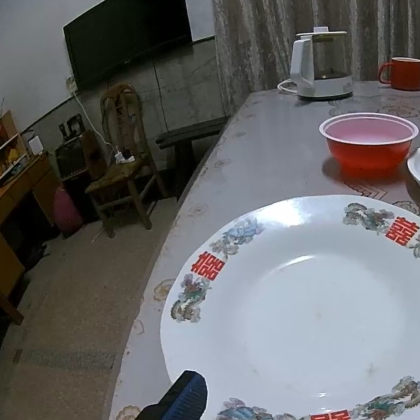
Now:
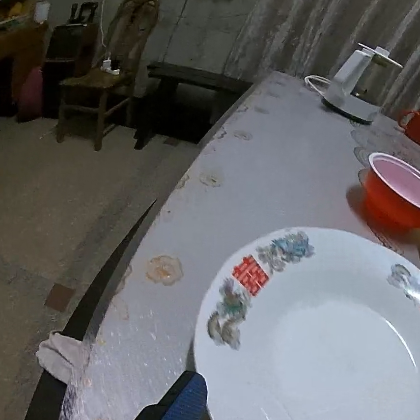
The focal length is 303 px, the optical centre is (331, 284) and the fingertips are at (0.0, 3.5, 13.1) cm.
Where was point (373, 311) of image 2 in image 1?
[336, 256]
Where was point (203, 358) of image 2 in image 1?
[167, 337]
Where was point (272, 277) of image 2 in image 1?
[227, 261]
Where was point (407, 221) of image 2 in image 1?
[382, 162]
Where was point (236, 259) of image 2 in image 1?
[193, 258]
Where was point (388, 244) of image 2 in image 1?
[368, 192]
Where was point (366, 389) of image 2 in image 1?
[334, 329]
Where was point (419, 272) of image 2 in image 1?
[383, 203]
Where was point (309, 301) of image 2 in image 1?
[269, 268]
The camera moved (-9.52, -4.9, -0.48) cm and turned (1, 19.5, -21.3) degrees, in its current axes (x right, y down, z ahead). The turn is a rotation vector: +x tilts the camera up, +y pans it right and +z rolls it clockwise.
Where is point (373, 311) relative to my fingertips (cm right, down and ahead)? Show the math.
Match in image 1: (336, 256)
Lens distortion: small
Without the rotation = (336, 256) rotated by (-1, -19.5, 21.3) degrees = (242, 244)
Shift in x = 242 - 373 = -131 px
Pixels from centre = 242 - 331 = -89 px
Depth = (focal length * move right - pixels from centre * move ahead) / shift = (303 * (-9.52) - (-89) * (-0.48)) / (-131) = (-2884.56 - 42.72) / (-131) = -2927.28 / (-131) = 22.3 cm
Right of the camera = (x - centre x) * depth / focal length = (373 - 331) * 22.3 / 303 = 3.1 cm
Down from the camera = (y - centre y) * depth / focal length = (311 - 284) * 22.3 / 303 = 2.0 cm
Offset = (right, down, depth) - fingertips = (3.1, 2.0, 22.3) - (0.0, 3.5, 13.1) = (3.1, -1.5, 9.2) cm
Between the fingers? no
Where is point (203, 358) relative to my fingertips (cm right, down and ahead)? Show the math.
Match in image 1: (167, 337)
Lens distortion: too large to triangulate
Estimated depth: about 12.4 cm
Right of the camera: about -5.7 cm
Down from the camera: about 3.3 cm
Offset = (right, down, depth) - fingertips = (-5.7, 3.3, 12.4) - (0.0, 3.5, 13.1) = (-5.7, -0.2, -0.7) cm
Between the fingers? no
